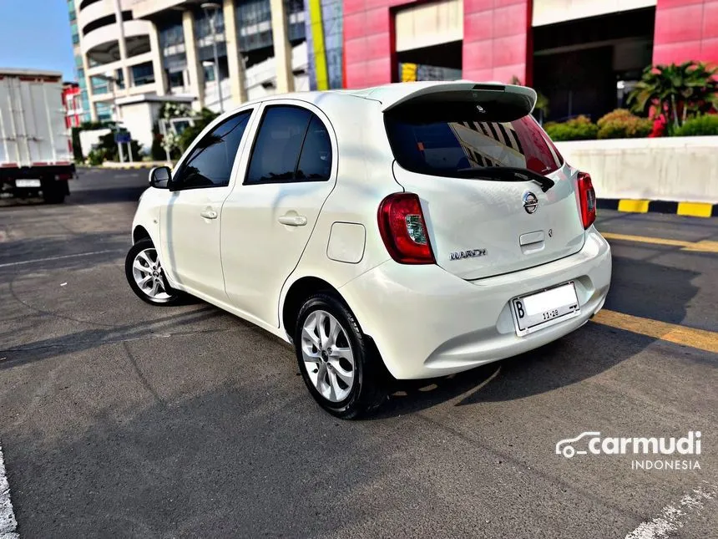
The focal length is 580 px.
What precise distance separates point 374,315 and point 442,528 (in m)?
0.93

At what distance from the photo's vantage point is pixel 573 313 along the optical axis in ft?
10.1

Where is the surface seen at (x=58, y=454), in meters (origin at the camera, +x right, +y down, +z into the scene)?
(-1.46, 0.89, 2.82)

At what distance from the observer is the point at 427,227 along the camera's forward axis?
2.63 metres

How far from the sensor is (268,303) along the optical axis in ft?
11.1

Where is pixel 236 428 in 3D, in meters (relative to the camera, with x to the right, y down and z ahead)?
(-0.63, 0.81, 2.98)

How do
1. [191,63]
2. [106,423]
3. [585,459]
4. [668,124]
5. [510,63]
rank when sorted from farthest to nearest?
[191,63], [510,63], [668,124], [106,423], [585,459]

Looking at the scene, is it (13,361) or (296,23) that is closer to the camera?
(13,361)

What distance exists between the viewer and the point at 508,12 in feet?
72.5

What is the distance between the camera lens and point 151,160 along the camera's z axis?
4419cm

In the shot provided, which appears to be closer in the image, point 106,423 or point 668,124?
point 106,423

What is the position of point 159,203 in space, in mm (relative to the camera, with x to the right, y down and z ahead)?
(-1597, -527, 4645)

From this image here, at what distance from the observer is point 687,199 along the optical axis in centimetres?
986

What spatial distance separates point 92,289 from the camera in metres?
5.95

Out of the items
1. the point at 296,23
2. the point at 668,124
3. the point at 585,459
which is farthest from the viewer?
the point at 296,23

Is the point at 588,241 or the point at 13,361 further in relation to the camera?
the point at 13,361

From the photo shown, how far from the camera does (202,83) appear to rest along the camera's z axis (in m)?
63.0

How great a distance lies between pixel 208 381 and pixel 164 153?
43.2m

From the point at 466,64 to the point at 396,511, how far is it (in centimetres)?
2383

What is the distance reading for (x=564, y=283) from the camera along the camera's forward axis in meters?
3.04

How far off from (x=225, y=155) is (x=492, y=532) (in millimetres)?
2807

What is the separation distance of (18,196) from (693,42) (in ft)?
70.3

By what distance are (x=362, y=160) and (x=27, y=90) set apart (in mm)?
15086
